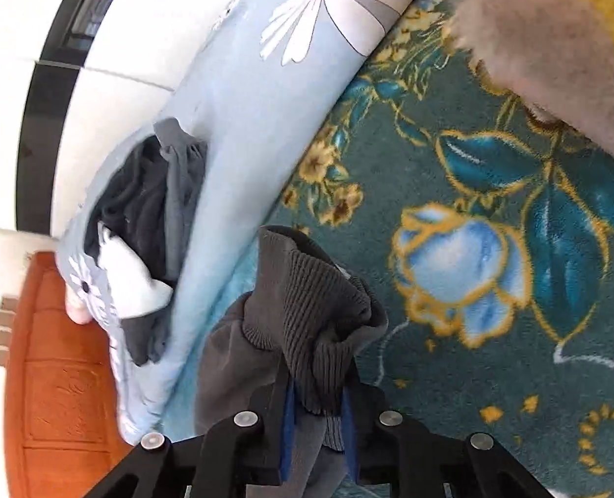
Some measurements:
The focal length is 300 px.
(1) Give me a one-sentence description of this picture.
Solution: A dark gripper is at a bunched gray ribbed garment on a green floral blanket, with more dark clothing lying on light blue floral fabric nearby.
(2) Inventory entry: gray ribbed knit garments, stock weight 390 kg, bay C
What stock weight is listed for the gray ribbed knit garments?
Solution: The listed stock weight is 390 kg.
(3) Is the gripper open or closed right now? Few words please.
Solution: Partly open, around gray fabric
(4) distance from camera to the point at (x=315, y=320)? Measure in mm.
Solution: The estimated depth of the point at (x=315, y=320) from the camera is 106 mm.
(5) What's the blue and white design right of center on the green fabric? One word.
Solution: Flower
